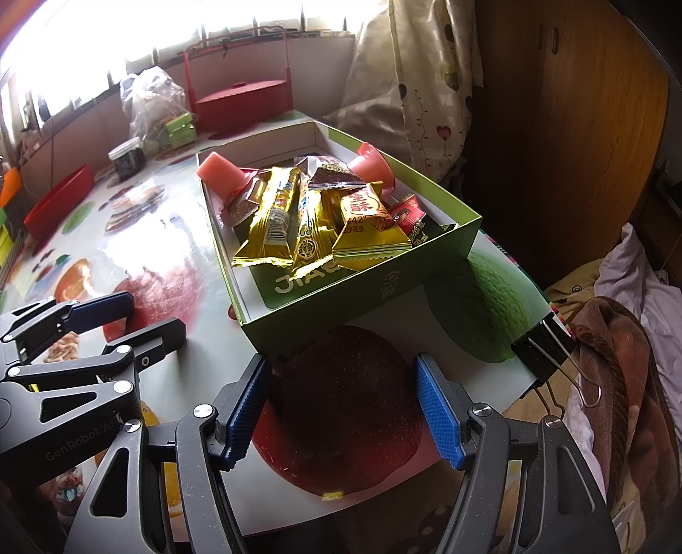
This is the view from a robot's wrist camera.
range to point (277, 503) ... 84 mm
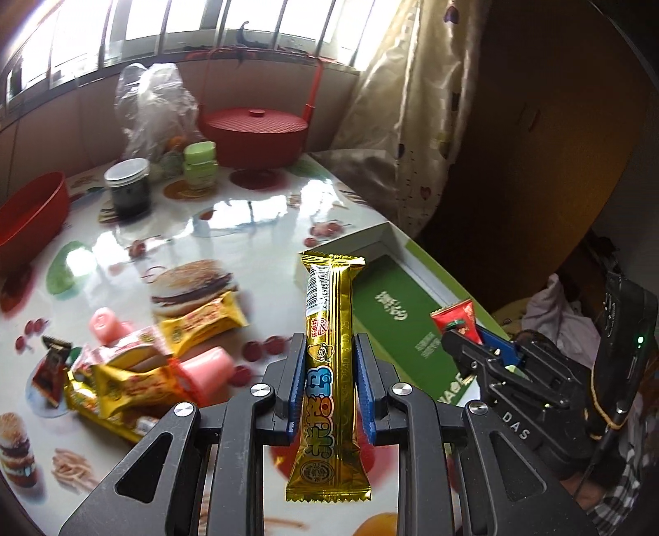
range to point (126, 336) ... 151 mm
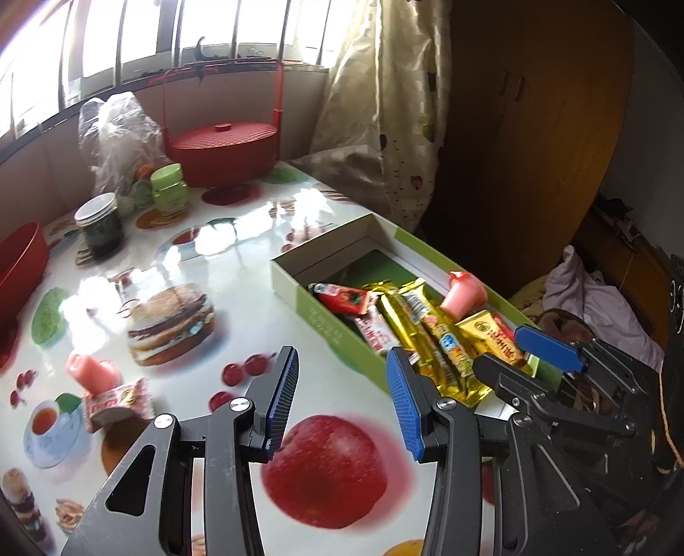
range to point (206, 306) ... 223 mm
